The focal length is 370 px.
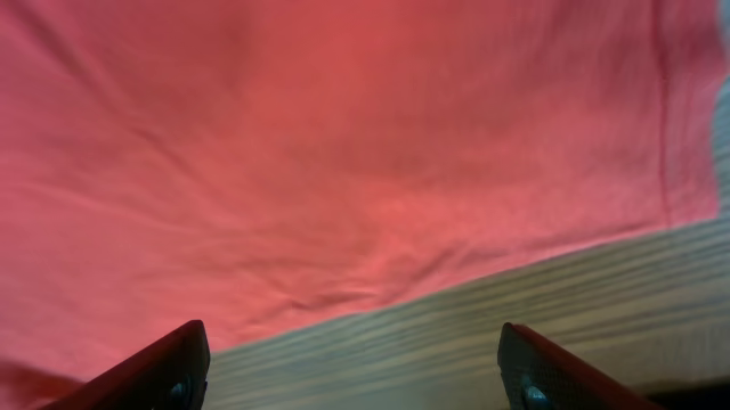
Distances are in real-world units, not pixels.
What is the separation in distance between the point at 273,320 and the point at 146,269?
2.68 inches

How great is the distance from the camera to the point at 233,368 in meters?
0.237

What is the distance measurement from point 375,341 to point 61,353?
199mm

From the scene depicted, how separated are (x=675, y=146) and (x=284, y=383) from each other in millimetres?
246

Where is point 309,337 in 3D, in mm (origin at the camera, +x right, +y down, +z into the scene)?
(-30, 76, 210)

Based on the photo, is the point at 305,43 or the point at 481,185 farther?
the point at 481,185

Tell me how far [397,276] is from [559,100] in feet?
0.324

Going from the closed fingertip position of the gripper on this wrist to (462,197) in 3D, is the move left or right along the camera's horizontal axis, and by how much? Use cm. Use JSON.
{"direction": "right", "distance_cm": 3.9}

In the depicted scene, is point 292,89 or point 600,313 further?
point 600,313

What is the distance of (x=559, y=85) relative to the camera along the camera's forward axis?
0.374 ft

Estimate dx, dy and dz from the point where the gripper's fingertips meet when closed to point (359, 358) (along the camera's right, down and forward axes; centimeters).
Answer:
(-0.1, 5.9, 12.9)

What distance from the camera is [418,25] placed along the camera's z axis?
0.342ft

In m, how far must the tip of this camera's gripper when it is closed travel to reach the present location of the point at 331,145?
0.066

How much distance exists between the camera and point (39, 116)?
0.126 meters

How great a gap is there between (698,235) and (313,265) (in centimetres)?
16.4

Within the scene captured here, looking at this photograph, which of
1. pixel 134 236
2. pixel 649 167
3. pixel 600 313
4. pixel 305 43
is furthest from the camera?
pixel 600 313

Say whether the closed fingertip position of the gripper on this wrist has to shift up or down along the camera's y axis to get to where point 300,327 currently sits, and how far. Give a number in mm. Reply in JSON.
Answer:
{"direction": "down", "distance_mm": 33}

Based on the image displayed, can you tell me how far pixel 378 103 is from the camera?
0.119 meters

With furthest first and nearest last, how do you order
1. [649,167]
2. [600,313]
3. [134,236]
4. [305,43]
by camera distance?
[600,313], [134,236], [649,167], [305,43]

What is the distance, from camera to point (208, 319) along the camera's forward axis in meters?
0.201

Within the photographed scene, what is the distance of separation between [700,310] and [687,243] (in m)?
0.058

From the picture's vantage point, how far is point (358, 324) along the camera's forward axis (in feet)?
0.658

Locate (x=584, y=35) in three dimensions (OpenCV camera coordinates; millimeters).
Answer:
(64, -48, 104)

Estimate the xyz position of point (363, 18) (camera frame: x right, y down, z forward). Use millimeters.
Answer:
(0, -52, 103)

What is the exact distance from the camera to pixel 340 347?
0.711 feet

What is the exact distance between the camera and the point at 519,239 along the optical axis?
0.156 metres

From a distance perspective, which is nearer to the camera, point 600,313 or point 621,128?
point 621,128
